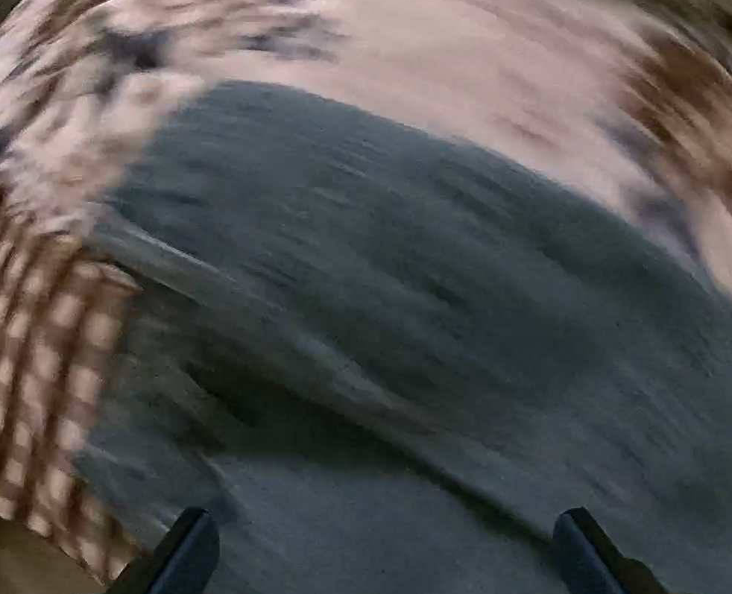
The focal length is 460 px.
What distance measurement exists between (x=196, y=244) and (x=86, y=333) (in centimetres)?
8.5

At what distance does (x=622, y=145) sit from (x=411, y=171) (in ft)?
0.38

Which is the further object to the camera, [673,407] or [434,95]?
[434,95]

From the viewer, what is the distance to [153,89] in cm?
24.6

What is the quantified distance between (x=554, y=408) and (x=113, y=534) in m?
0.22

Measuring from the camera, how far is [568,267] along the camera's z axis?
0.588ft

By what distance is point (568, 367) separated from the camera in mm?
170

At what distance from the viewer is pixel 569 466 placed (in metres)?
0.16

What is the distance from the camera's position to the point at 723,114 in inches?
8.04

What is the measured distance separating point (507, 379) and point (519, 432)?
0.072 ft

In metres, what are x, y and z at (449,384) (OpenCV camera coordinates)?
(0.032, 0.033, 0.171)

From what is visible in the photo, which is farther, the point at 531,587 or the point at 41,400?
the point at 41,400

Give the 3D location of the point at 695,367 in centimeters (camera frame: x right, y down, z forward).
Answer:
(14.6, 2.5, 16.3)

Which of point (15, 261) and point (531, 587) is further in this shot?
point (15, 261)

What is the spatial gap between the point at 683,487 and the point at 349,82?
257 millimetres

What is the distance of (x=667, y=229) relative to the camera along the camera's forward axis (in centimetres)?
18.8

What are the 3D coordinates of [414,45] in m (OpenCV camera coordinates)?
(0.026, -0.145, 0.233)

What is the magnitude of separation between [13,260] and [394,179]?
24.6 centimetres

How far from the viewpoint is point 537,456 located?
16.4cm

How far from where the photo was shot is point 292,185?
0.20 m

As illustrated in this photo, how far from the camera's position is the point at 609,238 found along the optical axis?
18.0 centimetres
